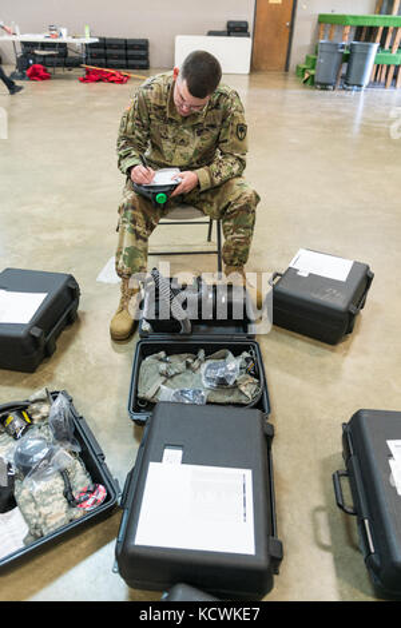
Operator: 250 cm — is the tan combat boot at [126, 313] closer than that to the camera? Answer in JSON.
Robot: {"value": true}
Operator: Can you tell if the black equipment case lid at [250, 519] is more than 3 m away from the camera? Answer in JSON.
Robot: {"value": false}
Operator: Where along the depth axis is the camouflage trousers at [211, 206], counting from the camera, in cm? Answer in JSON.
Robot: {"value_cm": 201.4}
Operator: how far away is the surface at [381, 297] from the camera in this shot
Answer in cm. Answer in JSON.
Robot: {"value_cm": 219.0}
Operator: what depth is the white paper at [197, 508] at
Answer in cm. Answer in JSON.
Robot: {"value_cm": 117.9}
